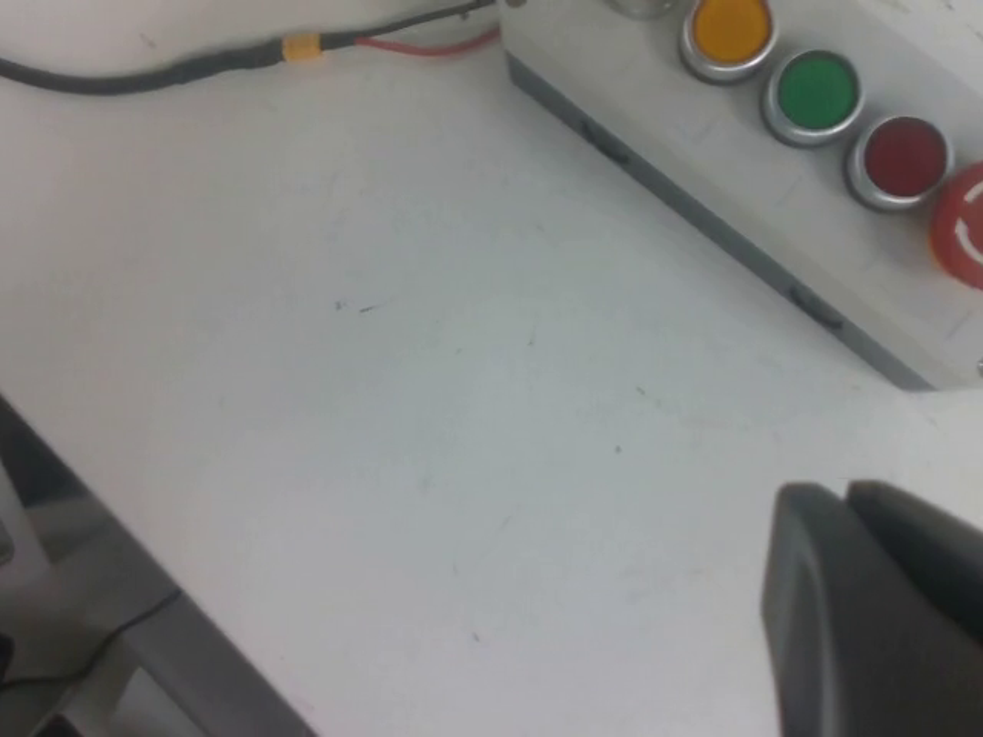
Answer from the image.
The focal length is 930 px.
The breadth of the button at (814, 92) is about 29 millimeters.
